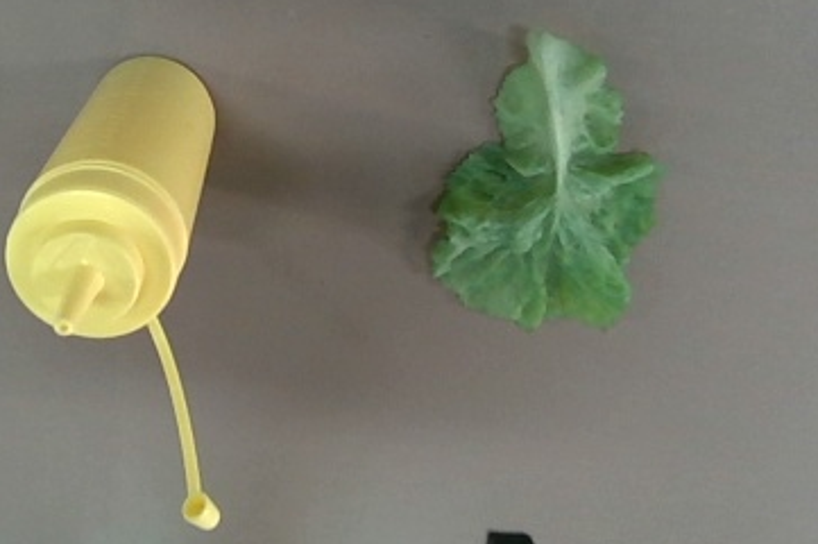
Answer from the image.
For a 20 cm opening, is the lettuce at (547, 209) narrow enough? yes
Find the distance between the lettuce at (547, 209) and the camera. about 45.6 cm
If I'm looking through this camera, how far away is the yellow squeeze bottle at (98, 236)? about 29.8 cm
